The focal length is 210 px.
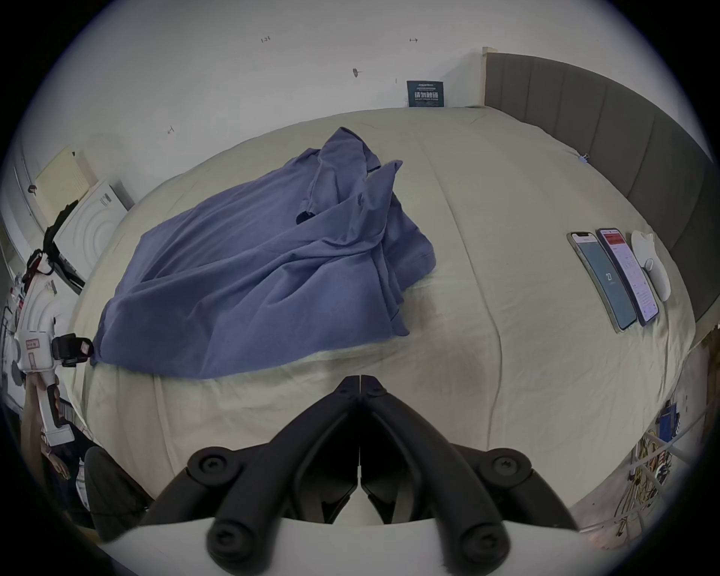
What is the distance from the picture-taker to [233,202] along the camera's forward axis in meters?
0.31

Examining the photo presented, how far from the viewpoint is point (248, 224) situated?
0.872ft

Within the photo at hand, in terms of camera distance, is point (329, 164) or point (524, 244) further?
point (329, 164)

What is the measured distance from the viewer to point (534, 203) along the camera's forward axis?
0.22 meters

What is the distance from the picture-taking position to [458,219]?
0.22 m

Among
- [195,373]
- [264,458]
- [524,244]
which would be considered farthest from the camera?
[524,244]

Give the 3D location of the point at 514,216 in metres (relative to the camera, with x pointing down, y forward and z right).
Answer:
(-0.090, 0.212, 0.193)

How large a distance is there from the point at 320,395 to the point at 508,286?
188mm

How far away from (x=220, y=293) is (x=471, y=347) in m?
0.25

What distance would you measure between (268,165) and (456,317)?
0.48m

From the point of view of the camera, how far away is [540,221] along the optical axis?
0.664 ft

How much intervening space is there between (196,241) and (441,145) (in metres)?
0.47

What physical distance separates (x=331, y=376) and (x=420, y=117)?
0.69 meters

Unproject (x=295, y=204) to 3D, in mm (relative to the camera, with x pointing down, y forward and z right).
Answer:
(-113, 267, -87)

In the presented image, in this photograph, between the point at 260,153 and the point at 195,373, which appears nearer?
the point at 195,373

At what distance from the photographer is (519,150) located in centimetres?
31.0

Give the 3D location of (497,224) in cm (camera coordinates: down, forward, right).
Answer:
(-7.4, 20.8, 16.1)

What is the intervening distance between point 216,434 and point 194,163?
131.9 centimetres

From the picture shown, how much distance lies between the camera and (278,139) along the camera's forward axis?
551 mm

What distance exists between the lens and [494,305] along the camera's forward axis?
0.527 ft

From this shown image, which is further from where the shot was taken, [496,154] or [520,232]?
[496,154]

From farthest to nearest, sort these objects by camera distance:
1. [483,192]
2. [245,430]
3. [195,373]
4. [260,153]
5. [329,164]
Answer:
1. [260,153]
2. [329,164]
3. [483,192]
4. [195,373]
5. [245,430]

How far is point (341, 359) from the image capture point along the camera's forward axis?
0.519ft
